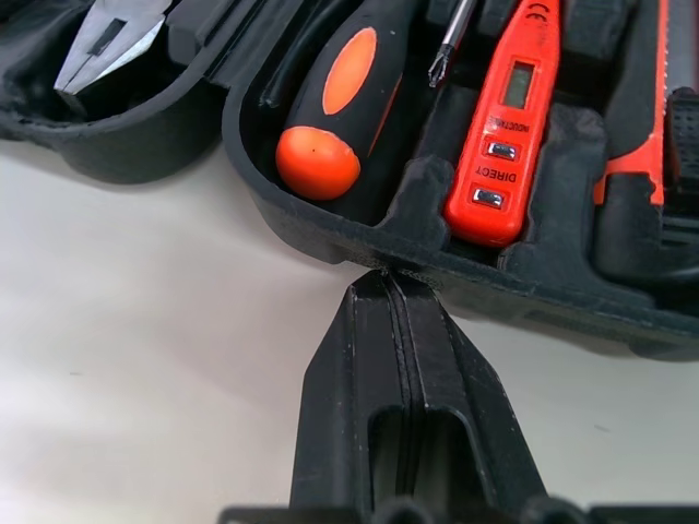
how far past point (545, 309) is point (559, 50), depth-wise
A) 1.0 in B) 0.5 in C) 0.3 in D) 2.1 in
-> A
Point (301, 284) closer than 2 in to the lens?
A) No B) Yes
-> A
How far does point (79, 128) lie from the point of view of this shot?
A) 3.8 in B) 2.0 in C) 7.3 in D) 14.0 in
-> A
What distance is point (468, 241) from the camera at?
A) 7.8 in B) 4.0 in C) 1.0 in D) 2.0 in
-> B
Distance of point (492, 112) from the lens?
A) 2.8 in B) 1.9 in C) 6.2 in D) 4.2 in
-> D
